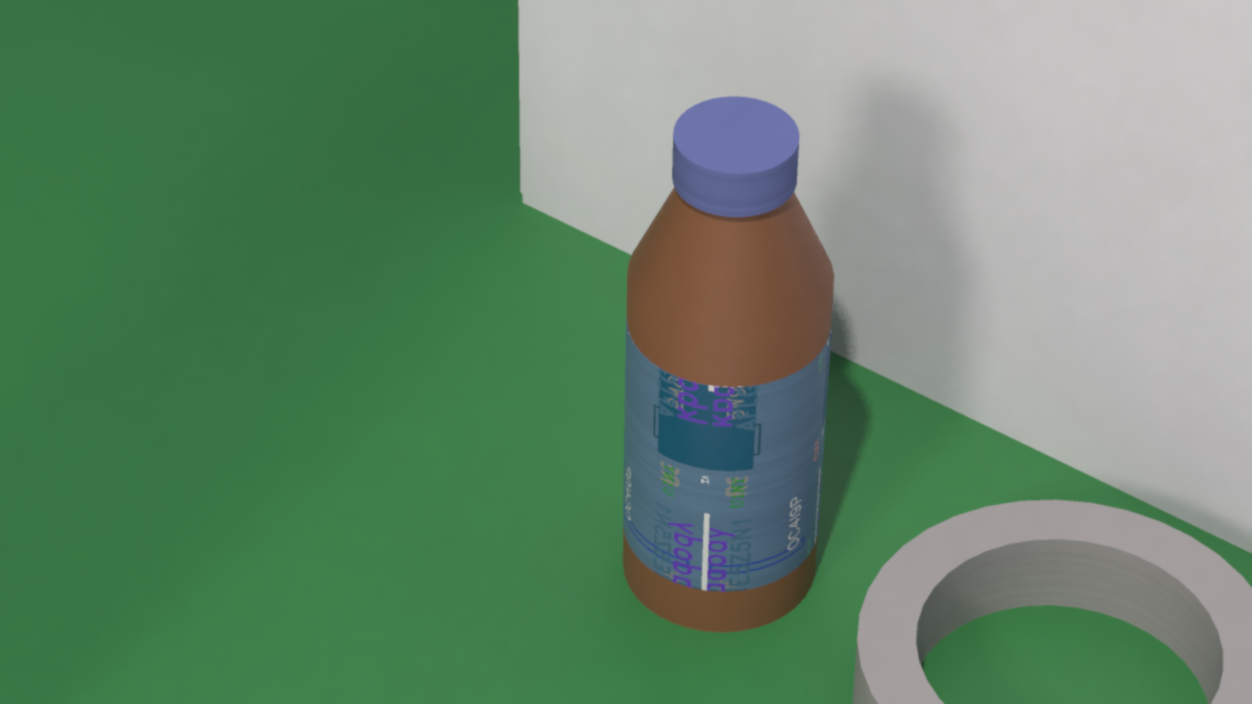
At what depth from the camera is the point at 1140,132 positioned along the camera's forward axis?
88.6cm

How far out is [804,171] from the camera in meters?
0.968

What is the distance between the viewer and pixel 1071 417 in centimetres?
95.6

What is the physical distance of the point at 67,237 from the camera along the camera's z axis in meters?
1.035

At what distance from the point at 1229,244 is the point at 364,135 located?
0.976ft

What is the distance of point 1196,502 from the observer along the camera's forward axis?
94.4cm

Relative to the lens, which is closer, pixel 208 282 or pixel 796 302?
pixel 796 302

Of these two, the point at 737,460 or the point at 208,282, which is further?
the point at 208,282

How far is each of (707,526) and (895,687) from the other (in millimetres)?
64

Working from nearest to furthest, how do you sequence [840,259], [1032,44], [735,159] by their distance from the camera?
[735,159] → [1032,44] → [840,259]

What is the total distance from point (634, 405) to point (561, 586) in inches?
2.66

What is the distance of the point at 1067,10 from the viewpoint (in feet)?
2.882

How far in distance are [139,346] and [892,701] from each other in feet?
0.839

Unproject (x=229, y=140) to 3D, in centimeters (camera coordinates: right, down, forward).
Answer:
(-11.9, -6.4, 107.0)

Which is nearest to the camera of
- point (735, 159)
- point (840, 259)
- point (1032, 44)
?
point (735, 159)

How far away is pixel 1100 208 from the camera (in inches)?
35.74

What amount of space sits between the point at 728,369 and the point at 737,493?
41mm

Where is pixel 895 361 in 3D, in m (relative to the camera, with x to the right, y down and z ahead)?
(0.075, 0.003, 0.987)

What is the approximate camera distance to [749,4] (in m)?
0.946

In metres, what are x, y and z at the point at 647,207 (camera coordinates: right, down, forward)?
(0.006, -0.041, 1.016)

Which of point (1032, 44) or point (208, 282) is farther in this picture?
point (208, 282)

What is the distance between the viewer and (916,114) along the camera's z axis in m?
0.930
